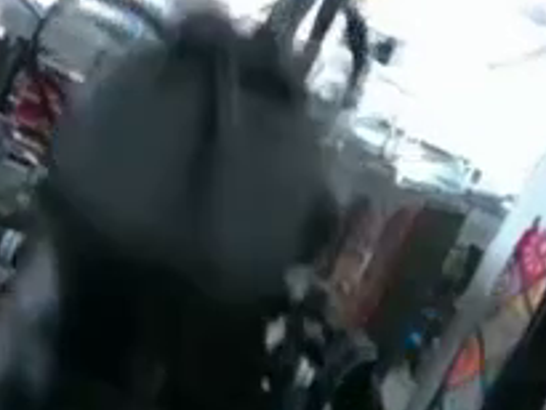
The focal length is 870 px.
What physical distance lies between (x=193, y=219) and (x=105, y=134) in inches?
1.12

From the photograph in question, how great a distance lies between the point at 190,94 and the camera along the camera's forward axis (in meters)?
0.207

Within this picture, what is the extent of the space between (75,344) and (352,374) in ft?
5.581

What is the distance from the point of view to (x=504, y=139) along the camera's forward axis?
519.3cm

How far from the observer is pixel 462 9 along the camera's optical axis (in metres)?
5.122

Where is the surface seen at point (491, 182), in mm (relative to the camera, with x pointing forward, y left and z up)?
(5193, -1221, 112)

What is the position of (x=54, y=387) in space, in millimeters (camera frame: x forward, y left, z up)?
(223, 58, -49)

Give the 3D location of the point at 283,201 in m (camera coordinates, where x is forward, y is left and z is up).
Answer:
(0.209, -0.002, 0.001)

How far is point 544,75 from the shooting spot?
519.6 centimetres

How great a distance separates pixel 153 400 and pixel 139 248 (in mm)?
53

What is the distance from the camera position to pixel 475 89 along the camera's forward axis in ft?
17.035

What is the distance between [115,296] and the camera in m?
0.212

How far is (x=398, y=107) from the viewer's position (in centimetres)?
516.4

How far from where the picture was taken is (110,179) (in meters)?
0.195

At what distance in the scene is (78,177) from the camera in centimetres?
19.6
